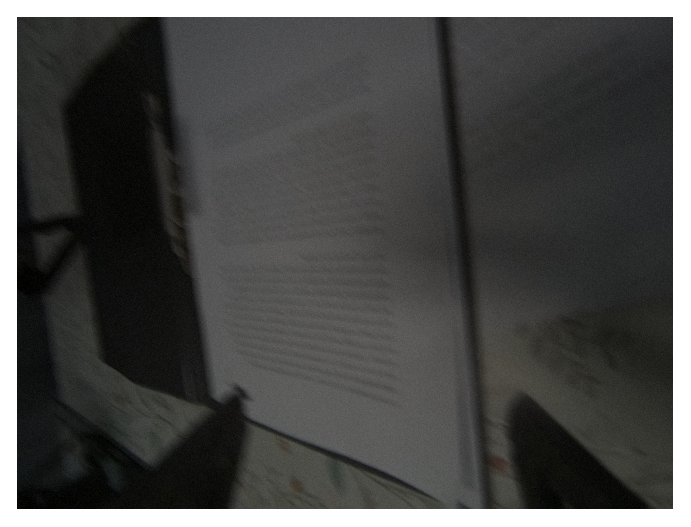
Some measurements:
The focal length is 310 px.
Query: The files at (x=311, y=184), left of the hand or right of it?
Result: left
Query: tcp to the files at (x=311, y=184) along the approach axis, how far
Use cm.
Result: 10.6 cm
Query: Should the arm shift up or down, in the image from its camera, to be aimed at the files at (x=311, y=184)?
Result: up
